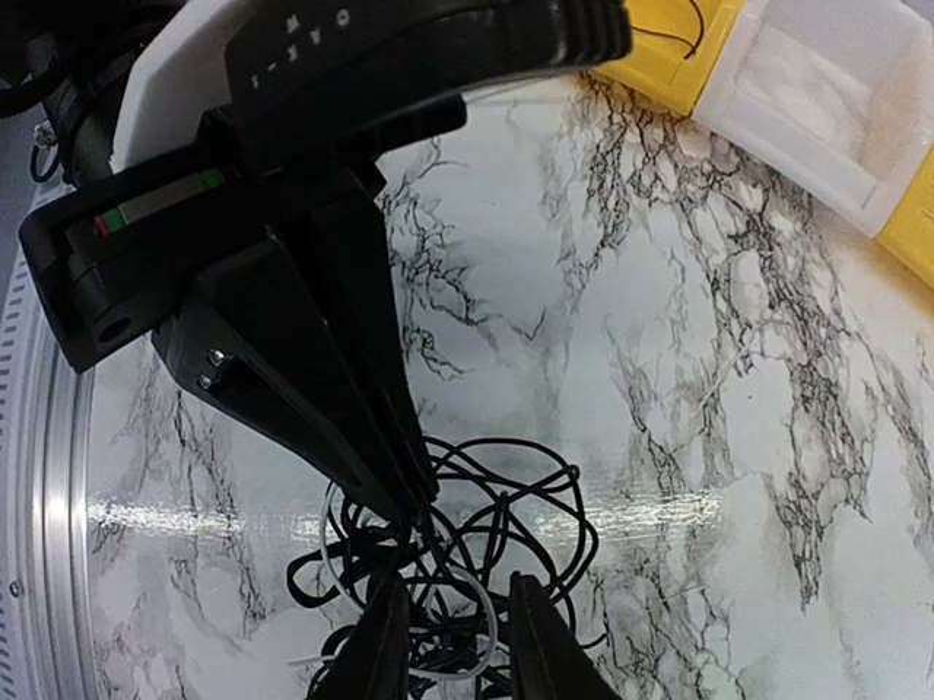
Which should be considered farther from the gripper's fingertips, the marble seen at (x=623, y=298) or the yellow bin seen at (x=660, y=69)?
the yellow bin

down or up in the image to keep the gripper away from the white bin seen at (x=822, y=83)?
down

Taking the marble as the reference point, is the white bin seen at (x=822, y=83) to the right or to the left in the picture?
right

